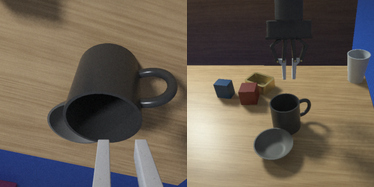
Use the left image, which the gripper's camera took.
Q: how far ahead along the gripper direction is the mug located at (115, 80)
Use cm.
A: 6.2 centimeters
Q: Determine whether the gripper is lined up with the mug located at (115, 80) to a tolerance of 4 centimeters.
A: Yes
